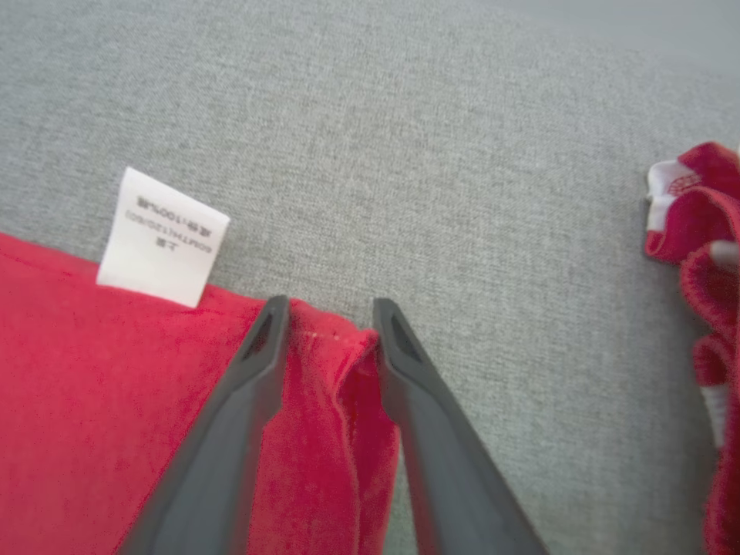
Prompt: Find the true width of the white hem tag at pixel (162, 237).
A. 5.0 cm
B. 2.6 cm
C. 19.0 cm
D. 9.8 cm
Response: B

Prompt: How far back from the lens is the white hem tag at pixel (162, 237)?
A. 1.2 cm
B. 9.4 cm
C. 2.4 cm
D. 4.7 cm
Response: B

